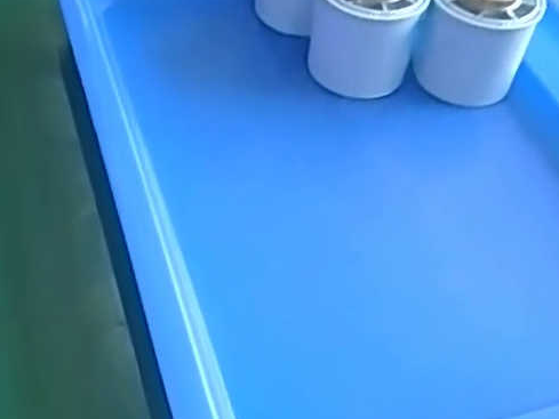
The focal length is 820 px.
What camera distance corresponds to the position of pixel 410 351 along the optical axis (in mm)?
485

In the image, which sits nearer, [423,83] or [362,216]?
[423,83]

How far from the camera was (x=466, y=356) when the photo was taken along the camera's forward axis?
46.9 cm

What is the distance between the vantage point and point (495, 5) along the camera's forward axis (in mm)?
384

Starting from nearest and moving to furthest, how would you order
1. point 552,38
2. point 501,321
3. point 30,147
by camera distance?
point 30,147
point 552,38
point 501,321

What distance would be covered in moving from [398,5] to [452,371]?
215 mm

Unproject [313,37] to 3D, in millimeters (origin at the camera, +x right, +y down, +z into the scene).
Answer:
(18, -90, 424)

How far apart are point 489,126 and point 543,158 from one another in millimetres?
33

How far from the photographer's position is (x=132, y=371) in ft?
1.013

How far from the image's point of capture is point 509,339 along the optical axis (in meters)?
0.460

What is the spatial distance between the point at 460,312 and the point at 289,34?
0.184 meters

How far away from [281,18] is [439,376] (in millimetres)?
223

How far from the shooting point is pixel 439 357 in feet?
1.559

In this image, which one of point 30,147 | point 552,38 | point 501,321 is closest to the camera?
point 30,147

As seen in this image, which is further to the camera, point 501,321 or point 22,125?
point 501,321

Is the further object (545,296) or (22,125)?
(545,296)

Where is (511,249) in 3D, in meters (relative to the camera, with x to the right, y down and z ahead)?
(0.126, 0.022, 0.448)

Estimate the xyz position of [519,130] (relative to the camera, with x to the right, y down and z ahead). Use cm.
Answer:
(12.4, -4.1, 42.5)

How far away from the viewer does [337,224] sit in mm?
476

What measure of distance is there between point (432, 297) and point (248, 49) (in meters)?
0.179

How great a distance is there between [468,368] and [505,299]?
46mm

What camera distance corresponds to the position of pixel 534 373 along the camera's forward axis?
454 mm

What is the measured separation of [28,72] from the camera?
399 millimetres
